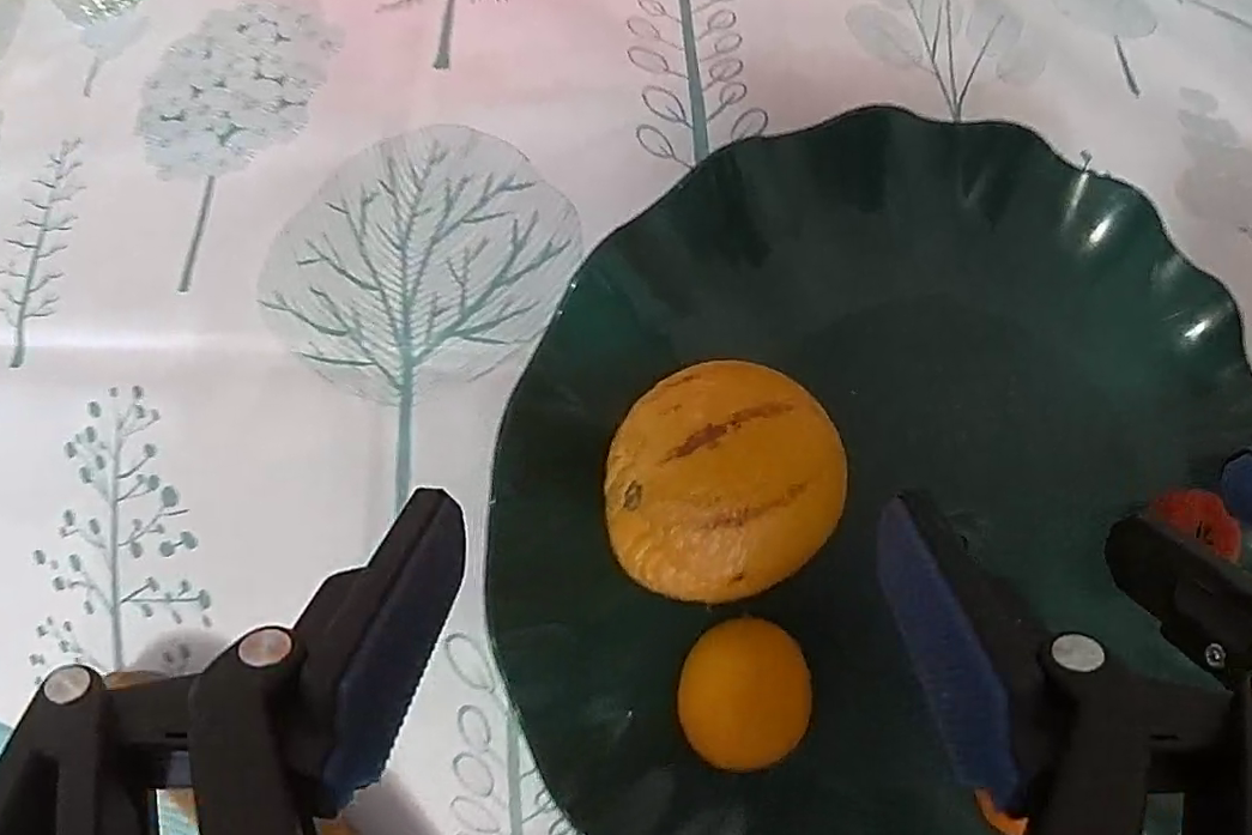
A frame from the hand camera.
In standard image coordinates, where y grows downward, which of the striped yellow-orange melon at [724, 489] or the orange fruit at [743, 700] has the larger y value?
the orange fruit
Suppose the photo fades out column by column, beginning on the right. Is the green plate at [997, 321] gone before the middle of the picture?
yes
